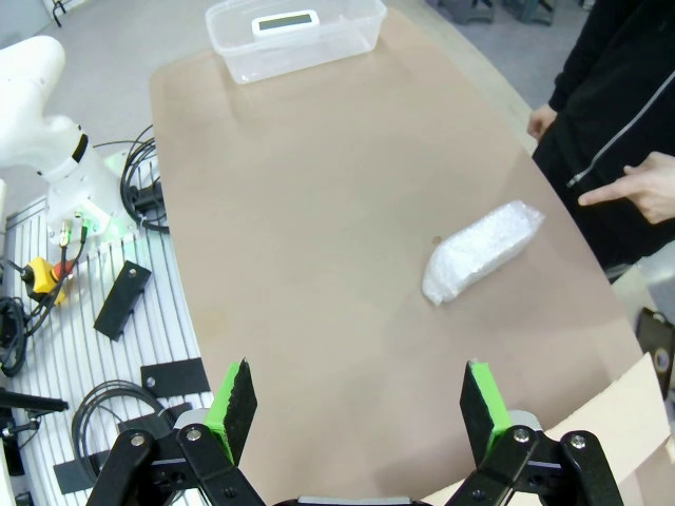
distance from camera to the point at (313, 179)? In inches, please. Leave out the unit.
22.5
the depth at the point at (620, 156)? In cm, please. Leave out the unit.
48.7
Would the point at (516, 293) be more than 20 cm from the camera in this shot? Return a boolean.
true
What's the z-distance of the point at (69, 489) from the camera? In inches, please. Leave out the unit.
19.1
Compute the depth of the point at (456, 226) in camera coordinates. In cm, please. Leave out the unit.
53.7
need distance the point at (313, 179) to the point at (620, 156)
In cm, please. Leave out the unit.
50.7
